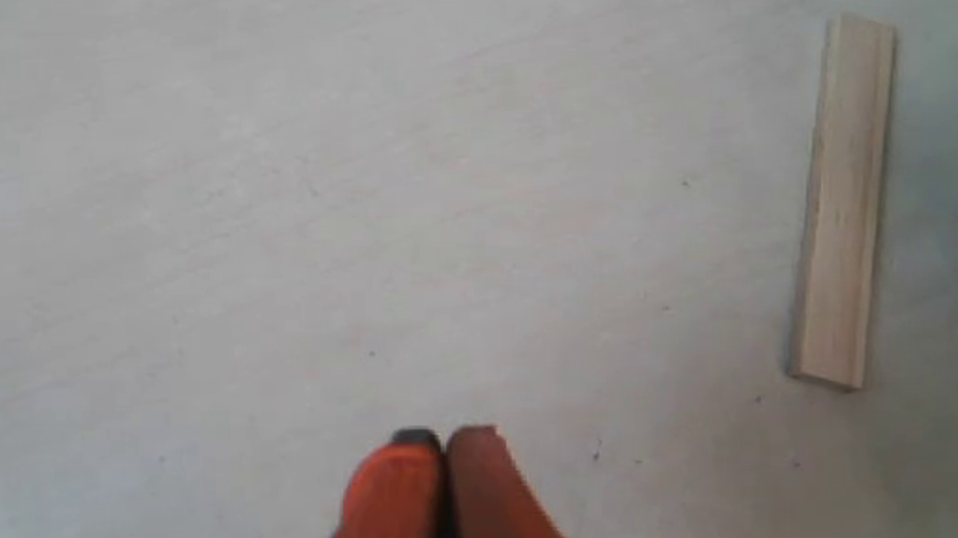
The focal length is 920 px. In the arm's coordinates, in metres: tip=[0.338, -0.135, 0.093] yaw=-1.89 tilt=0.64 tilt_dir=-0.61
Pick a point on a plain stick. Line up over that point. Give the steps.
Plain stick: at (838, 199)
Where the gripper would land: (357, 490)
Gap right in the picture ≈ 0.125 m
Gap up in the picture ≈ 0.074 m
Picture right, in the arm's axes = (cos(yaw), sin(yaw)) = (cos(-1.89), sin(-1.89)) = (-0.314, -0.949)
Picture up, in the arm's axes = (-sin(yaw), cos(yaw)) = (0.949, -0.314)
Move = gap right × picture right + gap up × picture up = 0.125 × (-0.314, -0.949) + 0.074 × (0.949, -0.314) = (0.031, -0.142) m
New position = tip + move = (0.338, -0.135) + (0.031, -0.142) = (0.369, -0.277) m
Distance to move = √(0.031² + (-0.142)²) = 0.145 m
Already lined up (within 0.02 m)? 0.145 ≥ 0.02, so no
